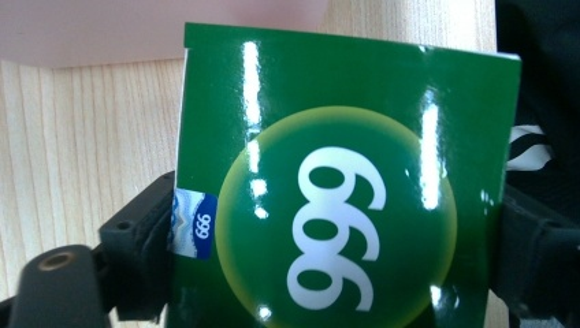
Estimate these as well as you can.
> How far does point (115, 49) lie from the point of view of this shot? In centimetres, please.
12.0 cm
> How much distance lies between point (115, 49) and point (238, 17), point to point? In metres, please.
0.058 m
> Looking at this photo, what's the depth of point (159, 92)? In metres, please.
0.139 m
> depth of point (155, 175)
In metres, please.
0.142 m
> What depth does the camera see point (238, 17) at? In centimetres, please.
10.0 cm
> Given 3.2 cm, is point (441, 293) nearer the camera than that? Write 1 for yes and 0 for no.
0
